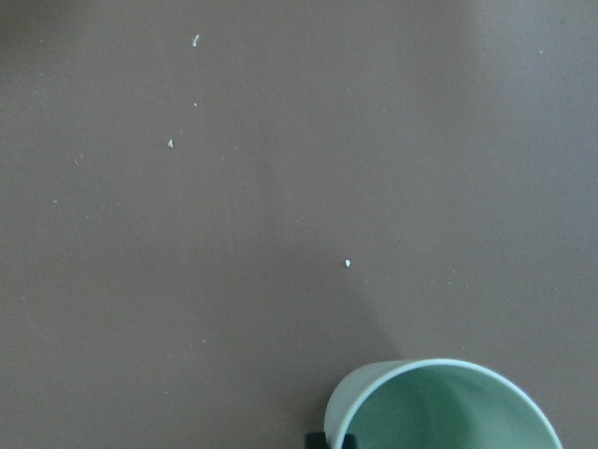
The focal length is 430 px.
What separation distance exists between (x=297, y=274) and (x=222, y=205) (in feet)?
0.176

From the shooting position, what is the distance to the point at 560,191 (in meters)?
0.232

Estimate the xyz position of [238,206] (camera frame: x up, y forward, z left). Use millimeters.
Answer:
(11, 230, 32)

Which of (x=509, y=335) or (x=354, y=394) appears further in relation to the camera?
(x=509, y=335)

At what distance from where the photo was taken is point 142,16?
0.795 ft

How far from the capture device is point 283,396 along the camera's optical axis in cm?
21.8

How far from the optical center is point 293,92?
9.36 inches

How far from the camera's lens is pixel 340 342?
22.2 centimetres

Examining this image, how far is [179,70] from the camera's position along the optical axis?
0.239 meters

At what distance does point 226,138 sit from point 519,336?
0.606 ft

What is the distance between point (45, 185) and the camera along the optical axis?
0.756ft

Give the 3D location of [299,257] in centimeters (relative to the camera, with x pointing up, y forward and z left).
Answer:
(-1.6, 22.7, 0.0)

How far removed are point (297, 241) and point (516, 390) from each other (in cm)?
12.4

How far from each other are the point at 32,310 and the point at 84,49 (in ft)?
0.470

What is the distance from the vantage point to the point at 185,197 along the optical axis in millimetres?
230

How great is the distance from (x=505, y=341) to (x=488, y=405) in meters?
0.037

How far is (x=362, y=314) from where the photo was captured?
0.224 meters

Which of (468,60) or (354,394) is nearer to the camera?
(354,394)

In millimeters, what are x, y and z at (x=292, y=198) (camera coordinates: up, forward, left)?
(15, 231, 3)

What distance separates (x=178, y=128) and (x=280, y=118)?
0.181ft

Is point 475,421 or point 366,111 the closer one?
point 475,421
